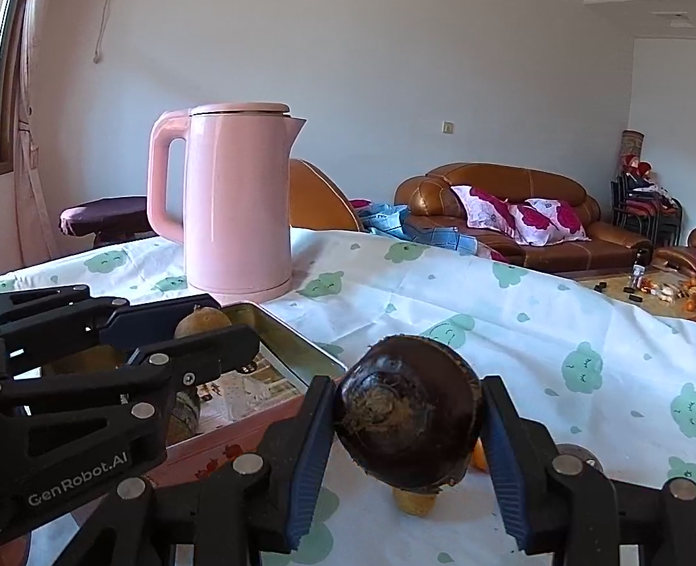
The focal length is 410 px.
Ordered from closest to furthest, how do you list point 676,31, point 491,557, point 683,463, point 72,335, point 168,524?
point 168,524 < point 72,335 < point 491,557 < point 683,463 < point 676,31

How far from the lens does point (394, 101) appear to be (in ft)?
8.681

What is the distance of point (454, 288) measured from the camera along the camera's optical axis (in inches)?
17.66

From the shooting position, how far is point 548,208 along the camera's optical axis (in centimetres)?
275.8

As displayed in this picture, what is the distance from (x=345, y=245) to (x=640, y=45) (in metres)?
5.016

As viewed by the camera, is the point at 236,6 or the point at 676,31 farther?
the point at 676,31

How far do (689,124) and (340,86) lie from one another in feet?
11.737

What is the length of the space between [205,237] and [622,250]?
318.5cm

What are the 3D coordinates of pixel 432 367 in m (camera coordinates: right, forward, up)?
(0.022, 0.104, -0.022)

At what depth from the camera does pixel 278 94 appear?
2366 millimetres

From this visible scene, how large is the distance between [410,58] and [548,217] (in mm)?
1546

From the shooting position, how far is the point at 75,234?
1.699 metres

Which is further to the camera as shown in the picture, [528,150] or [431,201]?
[528,150]

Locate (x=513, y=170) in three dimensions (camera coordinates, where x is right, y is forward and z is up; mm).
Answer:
(1294, 2937, 899)

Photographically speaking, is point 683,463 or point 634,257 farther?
point 634,257

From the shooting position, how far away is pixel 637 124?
136.04 inches

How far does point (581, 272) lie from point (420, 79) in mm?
1786

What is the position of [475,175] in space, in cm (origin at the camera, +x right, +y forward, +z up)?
(92.3, 278.9, 79.3)

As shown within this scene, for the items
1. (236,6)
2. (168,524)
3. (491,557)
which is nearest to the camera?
(168,524)

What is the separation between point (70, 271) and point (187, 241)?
18.8cm

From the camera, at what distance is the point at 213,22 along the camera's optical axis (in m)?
2.047

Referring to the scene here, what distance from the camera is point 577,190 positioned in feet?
10.388

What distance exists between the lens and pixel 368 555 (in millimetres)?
174
